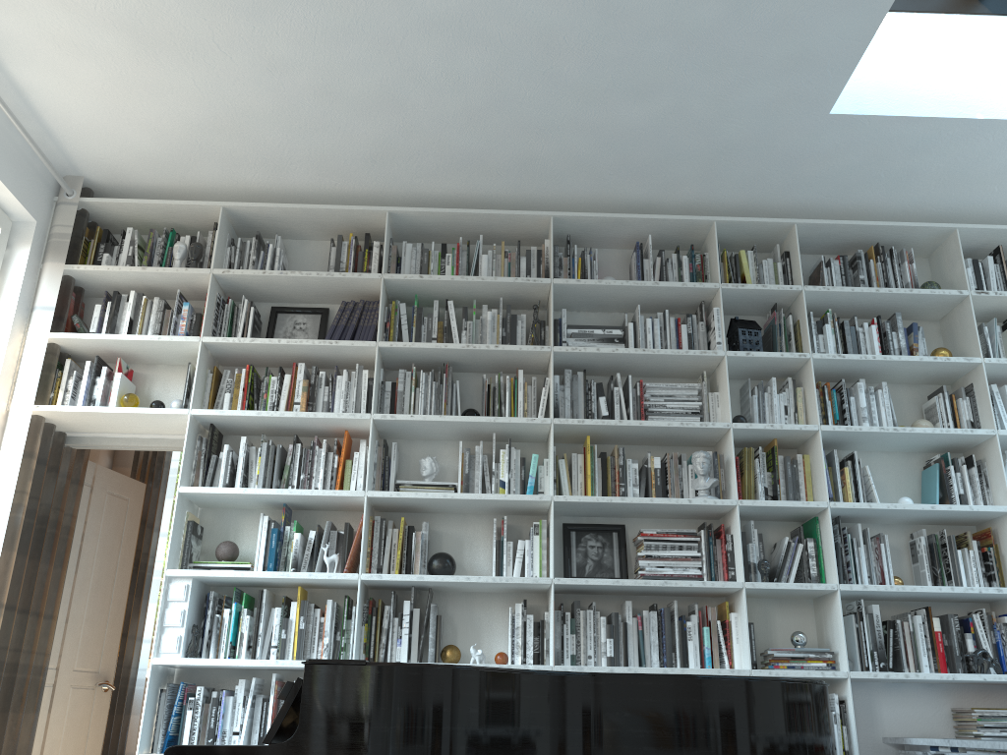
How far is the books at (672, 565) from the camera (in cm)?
404.9
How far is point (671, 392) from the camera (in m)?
4.345
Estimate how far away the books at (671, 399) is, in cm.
433.7
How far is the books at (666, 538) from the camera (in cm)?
408.8
